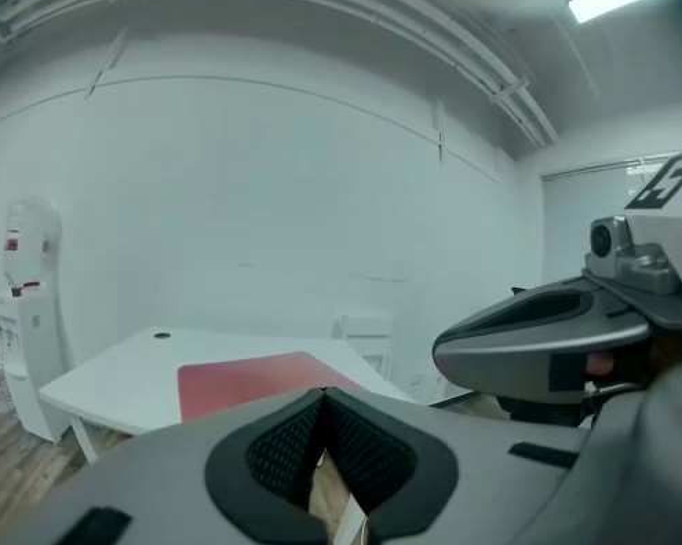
What's the z-distance of the spot at (267, 333) from the camera, in cm? Answer in JSON.
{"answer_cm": 97.4}

Quick one: depth of the red sheet at (255, 383), in cm? Answer in JSON.
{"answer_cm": 44.0}

Between the spot at (400, 340) and the spot at (159, 205), which is further from where the shot was taken? Answer in JSON.
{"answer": "spot at (400, 340)"}

In the actual world, the red sheet at (255, 383) is how far from the spot at (277, 295), in cm? Answer in JSON.
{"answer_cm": 58.1}

Is the spot at (456, 127) more than 220cm from where the picture was taken? Answer in JSON.
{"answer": false}

